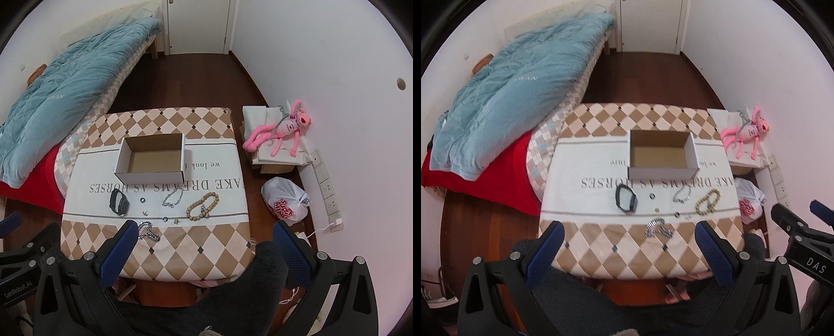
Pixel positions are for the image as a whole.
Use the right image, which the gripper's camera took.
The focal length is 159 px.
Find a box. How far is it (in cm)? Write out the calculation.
Position in the image: (662, 155)
Opposite edges: (663, 130), (663, 180)
Apparent size = 180 - 130 = 50 px
True size ~ 14.0 cm
Depth = focal length * true size / apparent size = 159 * 14.0 / 50 = 44.5 cm
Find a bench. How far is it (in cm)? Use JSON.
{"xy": [602, 248], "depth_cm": 34.8}
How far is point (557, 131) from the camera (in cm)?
50.8
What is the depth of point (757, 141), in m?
0.71
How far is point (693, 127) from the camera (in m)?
0.52
